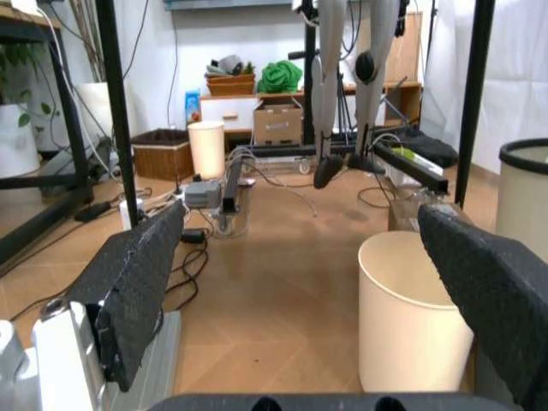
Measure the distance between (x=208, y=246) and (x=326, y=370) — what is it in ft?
2.241

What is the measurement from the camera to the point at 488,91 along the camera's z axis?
1.592 metres

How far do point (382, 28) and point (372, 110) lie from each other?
9.56 inches

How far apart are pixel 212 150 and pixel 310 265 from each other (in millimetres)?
1058

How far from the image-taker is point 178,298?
0.928m

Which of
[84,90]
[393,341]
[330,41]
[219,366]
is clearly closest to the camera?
[393,341]

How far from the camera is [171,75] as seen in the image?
96.76 inches

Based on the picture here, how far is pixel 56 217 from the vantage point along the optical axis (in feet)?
4.484

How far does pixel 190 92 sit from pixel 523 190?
2284 millimetres

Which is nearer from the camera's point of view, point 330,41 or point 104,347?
point 104,347

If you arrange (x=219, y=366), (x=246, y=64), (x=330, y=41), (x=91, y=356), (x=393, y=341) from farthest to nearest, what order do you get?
(x=246, y=64)
(x=330, y=41)
(x=219, y=366)
(x=393, y=341)
(x=91, y=356)

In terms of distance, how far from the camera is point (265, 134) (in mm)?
2094

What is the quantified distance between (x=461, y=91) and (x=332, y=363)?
1.761 metres

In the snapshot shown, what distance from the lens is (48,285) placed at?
1.004 metres

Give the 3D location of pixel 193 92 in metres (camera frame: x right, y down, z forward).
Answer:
(-0.667, -0.716, 2.296)

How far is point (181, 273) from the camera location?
3.415 feet

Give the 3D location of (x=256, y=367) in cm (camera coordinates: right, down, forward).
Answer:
(-4.3, 30.5, 70.2)

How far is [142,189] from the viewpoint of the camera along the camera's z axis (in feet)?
5.818

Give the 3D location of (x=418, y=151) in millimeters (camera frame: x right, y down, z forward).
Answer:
(1004, -290, 1912)

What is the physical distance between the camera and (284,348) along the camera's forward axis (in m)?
0.749

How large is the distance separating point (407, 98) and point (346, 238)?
1.599m

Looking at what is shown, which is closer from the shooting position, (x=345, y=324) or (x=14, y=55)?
(x=345, y=324)

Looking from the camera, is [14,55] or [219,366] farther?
[14,55]
